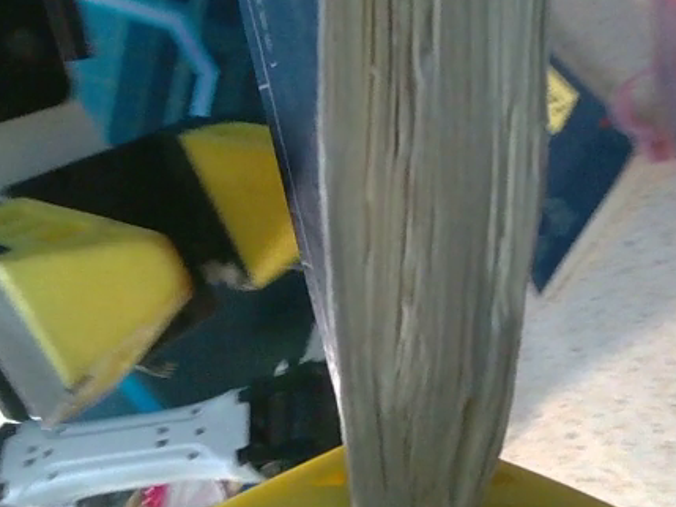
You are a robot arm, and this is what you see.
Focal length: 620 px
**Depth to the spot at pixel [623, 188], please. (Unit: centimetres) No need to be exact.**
36 centimeters

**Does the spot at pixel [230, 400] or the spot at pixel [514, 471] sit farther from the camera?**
the spot at pixel [230, 400]

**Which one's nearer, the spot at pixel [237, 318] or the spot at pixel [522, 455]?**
the spot at pixel [522, 455]

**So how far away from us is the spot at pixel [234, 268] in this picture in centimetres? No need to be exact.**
22 centimeters

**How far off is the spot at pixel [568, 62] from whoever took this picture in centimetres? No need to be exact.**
43 centimeters

